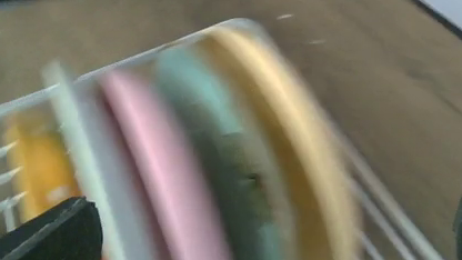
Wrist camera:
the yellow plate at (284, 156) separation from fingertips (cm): 13
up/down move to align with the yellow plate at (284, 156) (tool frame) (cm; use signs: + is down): 7
